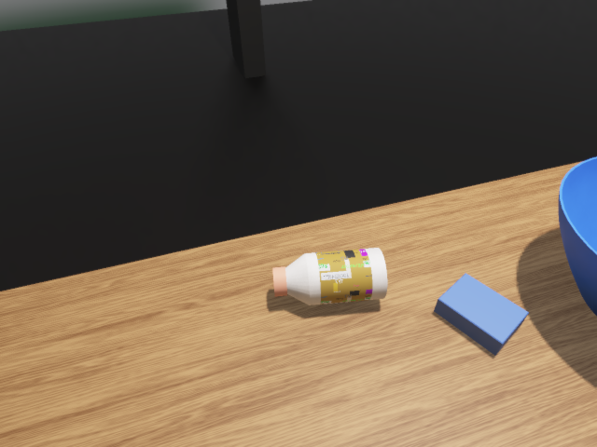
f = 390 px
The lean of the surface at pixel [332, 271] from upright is 62 deg.
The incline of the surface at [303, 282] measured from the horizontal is 55 deg.
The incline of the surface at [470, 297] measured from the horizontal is 0 deg.
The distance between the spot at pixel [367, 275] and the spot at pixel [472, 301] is 0.109 m.
